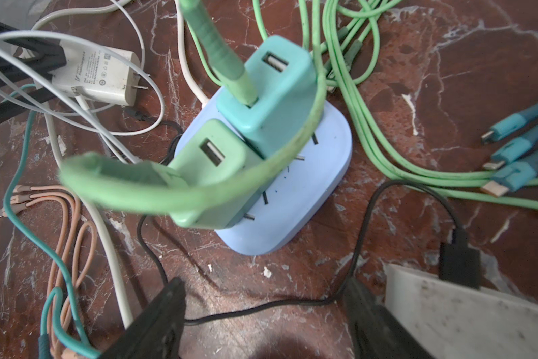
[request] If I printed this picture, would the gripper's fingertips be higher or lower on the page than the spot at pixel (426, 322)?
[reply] The gripper's fingertips are higher in the picture.
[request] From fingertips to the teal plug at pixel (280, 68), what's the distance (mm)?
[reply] 84 mm from the fingertips.
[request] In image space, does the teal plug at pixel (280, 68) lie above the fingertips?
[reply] Yes.
